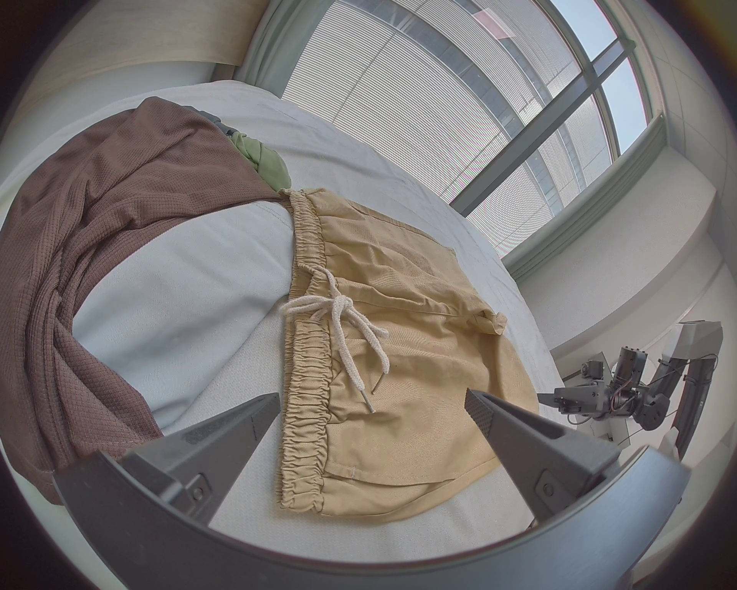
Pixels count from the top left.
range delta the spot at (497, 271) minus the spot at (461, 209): -41.0 cm.
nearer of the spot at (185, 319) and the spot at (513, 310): The spot at (185, 319).
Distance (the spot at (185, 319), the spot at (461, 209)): 154.8 cm.
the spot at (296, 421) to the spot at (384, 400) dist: 8.1 cm.
